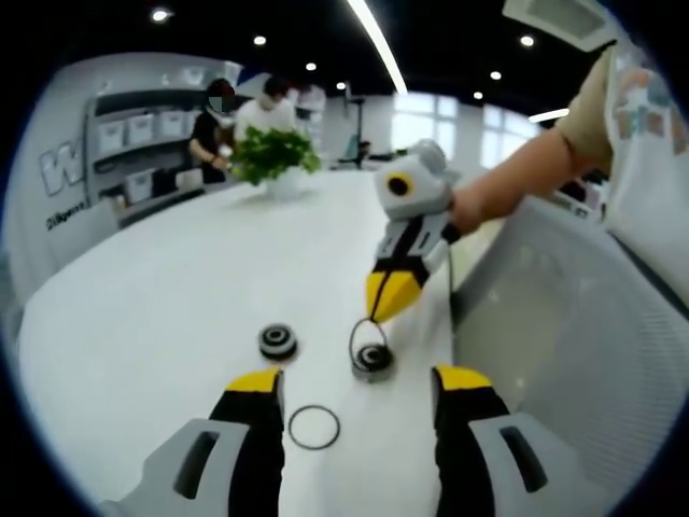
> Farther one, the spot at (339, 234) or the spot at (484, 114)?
The spot at (484, 114).
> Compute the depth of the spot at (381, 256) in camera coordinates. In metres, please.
0.230 m.
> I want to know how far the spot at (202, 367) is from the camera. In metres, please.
0.187 m.
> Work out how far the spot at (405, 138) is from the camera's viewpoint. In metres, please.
4.274 m.
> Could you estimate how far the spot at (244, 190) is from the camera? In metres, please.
1.074 m.
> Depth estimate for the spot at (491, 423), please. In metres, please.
0.052 m.
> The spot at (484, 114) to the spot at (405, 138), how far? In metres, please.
1.947 m.
